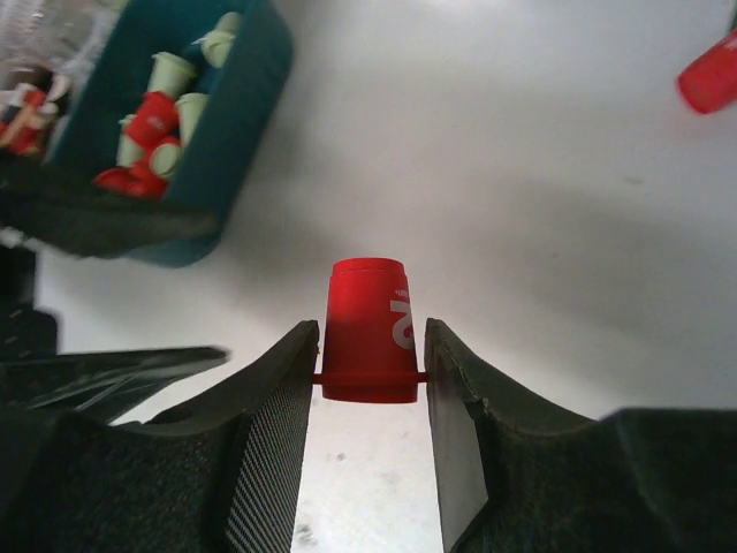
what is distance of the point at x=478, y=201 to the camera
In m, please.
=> 0.263 metres.
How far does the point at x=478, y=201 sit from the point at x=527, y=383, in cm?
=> 10.6 centimetres.
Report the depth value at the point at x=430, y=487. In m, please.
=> 0.231 metres.
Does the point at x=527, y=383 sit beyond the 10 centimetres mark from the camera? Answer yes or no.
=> Yes.
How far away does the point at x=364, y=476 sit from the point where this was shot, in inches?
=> 9.7 inches.
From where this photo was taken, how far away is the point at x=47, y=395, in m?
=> 0.153 metres.
